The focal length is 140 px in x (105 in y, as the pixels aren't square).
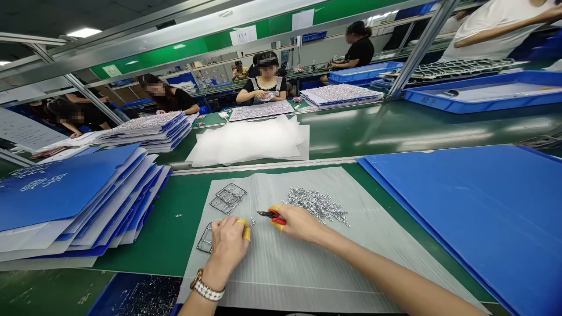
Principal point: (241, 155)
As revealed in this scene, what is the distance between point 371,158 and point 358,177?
11.9 centimetres

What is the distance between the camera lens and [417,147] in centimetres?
107.1

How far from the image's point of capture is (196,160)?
0.71 m

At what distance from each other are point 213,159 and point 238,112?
2.579ft

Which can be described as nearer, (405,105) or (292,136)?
(292,136)

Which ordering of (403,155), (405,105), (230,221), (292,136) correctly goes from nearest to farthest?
1. (230,221)
2. (403,155)
3. (292,136)
4. (405,105)

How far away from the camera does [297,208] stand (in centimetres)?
30.9

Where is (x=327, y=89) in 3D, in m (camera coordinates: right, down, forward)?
(0.723, -0.736, 1.143)

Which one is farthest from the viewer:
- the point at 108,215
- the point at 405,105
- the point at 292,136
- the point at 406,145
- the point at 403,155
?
the point at 406,145

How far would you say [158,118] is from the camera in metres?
1.02

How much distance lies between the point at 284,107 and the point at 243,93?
0.44 metres

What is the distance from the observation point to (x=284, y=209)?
314 millimetres

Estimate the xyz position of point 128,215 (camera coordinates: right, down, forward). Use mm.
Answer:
(-356, 247, 428)

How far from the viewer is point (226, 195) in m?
0.48

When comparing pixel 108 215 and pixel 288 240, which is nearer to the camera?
pixel 288 240

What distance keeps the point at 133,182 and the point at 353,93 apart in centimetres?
147.5

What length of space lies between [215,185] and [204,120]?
101.7 cm

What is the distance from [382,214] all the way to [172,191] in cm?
70.4

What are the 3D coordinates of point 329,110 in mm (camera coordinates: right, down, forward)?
(652, -446, 1015)

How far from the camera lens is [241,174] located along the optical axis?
1.827 ft

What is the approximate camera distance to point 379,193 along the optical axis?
0.40 meters

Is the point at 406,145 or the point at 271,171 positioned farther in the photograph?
the point at 406,145

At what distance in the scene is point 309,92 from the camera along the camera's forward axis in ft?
3.86
